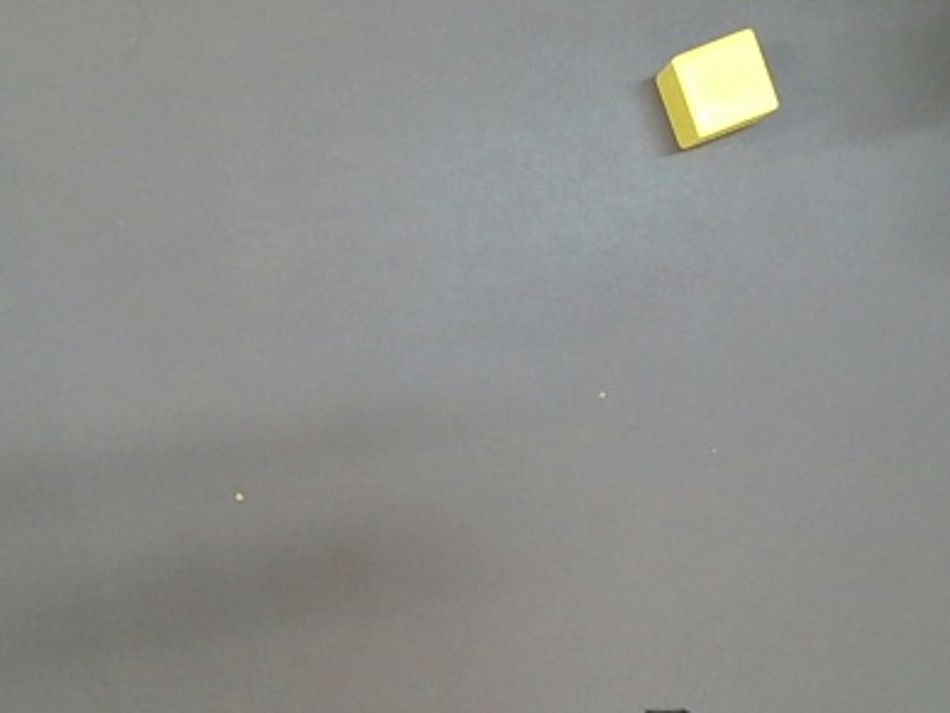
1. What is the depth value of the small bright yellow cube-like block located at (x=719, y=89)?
Looks like 0.545 m.
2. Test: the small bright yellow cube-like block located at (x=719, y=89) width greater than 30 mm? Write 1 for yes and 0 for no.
1
